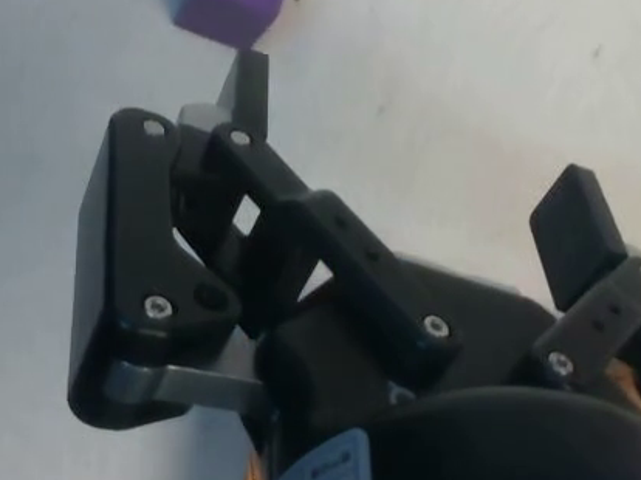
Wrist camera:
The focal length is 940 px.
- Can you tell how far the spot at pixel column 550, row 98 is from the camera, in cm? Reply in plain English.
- The spot at pixel column 550, row 98 sits 37.5 cm from the camera.
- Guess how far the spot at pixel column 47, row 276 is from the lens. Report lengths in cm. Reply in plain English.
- Seen from the camera, the spot at pixel column 47, row 276 lies at a depth of 41.1 cm.
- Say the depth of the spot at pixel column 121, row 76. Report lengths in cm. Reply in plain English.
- In camera coordinates, the spot at pixel column 121, row 76 has a depth of 35.7 cm.
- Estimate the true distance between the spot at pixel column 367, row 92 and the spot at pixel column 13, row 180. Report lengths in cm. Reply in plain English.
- Taking depth into account, the spot at pixel column 367, row 92 and the spot at pixel column 13, row 180 are 14.8 cm apart.
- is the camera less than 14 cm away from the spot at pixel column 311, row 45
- No
